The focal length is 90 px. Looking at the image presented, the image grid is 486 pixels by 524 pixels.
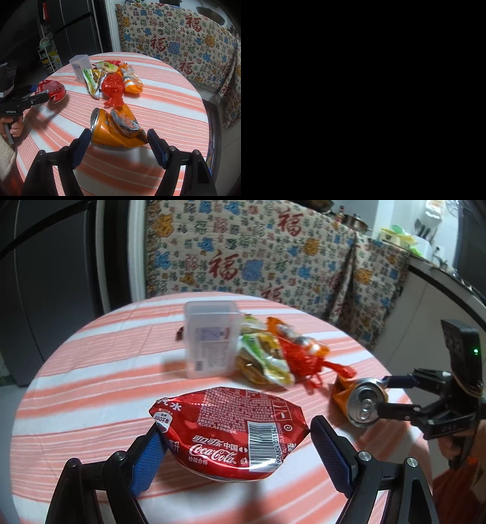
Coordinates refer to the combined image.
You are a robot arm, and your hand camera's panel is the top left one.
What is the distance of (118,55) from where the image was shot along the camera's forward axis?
1.326 feet

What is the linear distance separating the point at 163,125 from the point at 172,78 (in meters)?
0.178

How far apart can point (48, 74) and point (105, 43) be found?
5.433 ft

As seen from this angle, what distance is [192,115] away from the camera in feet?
0.531

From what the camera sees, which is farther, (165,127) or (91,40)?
(91,40)

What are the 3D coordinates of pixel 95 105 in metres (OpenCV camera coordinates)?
(-0.055, 0.003, 0.210)

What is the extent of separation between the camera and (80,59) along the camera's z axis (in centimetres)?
20.3

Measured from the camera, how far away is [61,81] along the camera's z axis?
12.36 inches

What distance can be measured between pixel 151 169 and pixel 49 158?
0.137 meters

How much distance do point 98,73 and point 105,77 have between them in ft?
0.066

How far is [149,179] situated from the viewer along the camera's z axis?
0.101m

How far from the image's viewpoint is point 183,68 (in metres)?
0.539

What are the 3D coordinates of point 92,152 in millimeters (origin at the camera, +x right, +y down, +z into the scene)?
(-46, 83, 140)

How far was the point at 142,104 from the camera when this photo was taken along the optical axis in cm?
19.9

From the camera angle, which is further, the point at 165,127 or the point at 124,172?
the point at 165,127

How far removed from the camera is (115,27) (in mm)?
527

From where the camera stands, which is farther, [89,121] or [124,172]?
[89,121]
